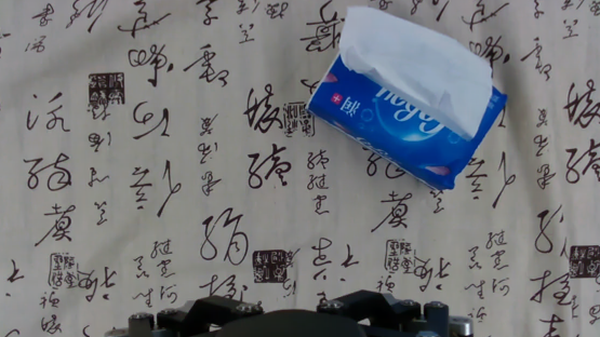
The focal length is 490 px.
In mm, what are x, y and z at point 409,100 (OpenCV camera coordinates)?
(85, -53, 384)

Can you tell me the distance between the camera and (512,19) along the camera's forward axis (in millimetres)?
434

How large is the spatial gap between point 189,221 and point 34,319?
6.40 inches

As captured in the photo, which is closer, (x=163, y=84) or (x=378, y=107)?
(x=378, y=107)

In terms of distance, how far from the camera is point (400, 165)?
41.4 centimetres

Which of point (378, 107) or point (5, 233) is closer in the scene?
point (378, 107)

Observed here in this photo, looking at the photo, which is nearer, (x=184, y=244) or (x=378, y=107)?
(x=378, y=107)

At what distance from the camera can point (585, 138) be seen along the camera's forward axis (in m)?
0.442

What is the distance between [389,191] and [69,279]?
0.293 m

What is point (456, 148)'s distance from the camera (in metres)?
0.390

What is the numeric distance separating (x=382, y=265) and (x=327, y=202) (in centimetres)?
7.5

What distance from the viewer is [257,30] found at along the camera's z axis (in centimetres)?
43.4

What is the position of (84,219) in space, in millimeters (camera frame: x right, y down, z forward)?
(-190, 45, 430)

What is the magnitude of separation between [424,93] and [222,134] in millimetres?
176

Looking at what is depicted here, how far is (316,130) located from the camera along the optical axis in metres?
0.437

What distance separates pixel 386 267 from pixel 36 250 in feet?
1.020

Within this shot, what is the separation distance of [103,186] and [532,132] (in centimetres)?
38.0

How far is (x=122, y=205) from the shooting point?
1.411 ft

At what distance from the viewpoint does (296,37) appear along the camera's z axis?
436mm

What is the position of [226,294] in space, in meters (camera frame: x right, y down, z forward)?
(-0.065, 0.112, 0.432)

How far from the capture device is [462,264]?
1.441 ft
